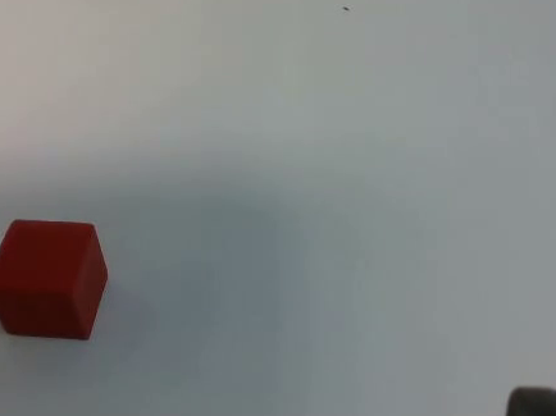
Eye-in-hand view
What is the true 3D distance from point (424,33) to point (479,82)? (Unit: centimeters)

Around 7.2cm

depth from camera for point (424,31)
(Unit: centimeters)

Around 65.6cm

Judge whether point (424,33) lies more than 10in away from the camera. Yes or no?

Yes

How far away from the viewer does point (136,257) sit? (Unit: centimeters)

Around 49.5cm

